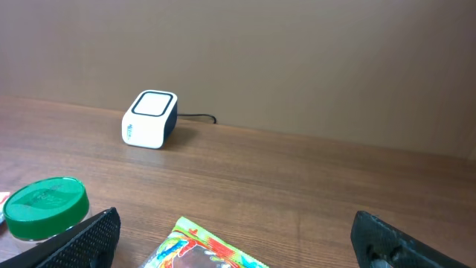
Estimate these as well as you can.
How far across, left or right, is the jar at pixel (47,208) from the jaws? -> Left by 17.6 cm.
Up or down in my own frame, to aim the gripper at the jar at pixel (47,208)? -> Down.
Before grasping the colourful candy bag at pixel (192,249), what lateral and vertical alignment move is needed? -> Left by 4.6 cm and down by 14.2 cm.
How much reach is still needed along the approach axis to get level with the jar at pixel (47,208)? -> Approx. 10.0 cm.
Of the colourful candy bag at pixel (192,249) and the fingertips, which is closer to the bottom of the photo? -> The colourful candy bag at pixel (192,249).
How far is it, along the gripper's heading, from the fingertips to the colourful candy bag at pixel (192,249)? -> Approx. 10.5 cm.
